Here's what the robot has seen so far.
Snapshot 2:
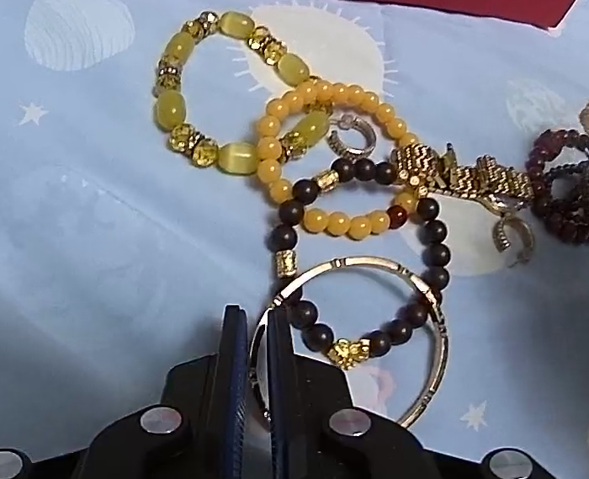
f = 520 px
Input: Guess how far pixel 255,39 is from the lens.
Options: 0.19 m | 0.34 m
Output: 0.19 m
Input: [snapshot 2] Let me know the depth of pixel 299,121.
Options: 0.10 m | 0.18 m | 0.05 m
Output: 0.18 m
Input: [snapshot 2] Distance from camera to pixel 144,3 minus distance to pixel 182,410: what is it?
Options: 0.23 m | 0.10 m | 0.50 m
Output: 0.10 m
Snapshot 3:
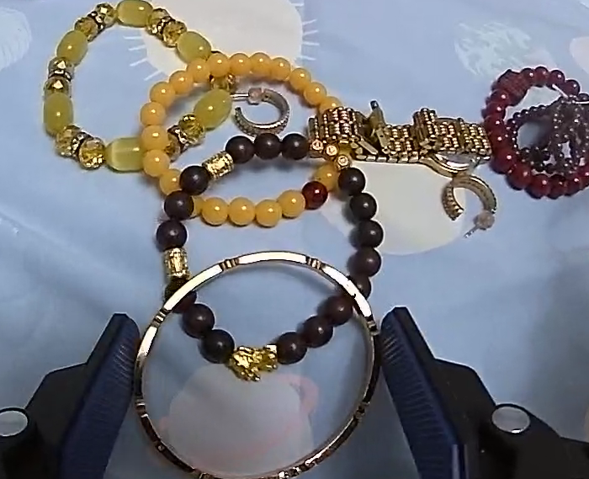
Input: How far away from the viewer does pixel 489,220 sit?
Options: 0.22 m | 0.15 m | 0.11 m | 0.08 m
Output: 0.15 m
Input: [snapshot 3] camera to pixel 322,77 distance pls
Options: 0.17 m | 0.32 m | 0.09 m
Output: 0.17 m
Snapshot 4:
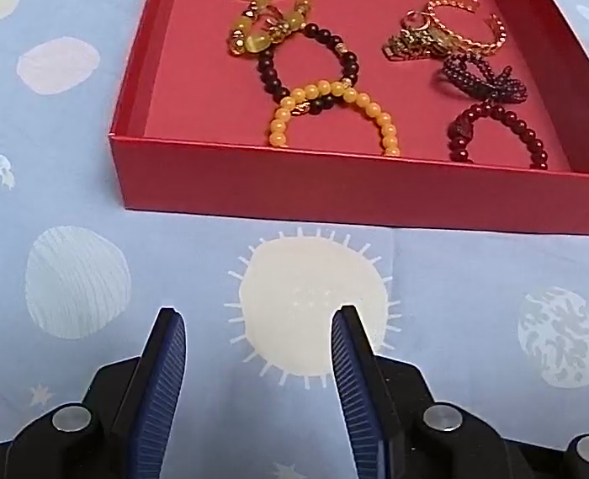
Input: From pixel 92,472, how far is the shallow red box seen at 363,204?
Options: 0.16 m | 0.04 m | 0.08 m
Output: 0.16 m
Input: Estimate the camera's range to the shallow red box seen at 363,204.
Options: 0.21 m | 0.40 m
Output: 0.21 m
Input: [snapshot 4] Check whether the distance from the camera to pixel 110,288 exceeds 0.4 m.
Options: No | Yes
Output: No
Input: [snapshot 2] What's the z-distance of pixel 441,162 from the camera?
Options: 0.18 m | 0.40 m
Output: 0.18 m
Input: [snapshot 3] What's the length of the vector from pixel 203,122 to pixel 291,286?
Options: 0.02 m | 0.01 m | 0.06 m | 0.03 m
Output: 0.06 m
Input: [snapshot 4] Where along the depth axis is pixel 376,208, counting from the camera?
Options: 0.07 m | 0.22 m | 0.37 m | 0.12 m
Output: 0.22 m
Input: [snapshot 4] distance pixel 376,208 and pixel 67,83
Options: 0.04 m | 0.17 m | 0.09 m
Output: 0.17 m
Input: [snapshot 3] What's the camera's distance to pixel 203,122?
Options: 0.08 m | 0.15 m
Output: 0.15 m
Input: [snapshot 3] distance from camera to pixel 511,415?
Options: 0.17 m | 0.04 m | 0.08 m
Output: 0.08 m
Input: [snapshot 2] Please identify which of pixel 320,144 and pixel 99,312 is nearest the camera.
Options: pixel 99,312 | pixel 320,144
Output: pixel 99,312
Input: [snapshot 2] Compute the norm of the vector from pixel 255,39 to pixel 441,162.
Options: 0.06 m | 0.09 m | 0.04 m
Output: 0.09 m
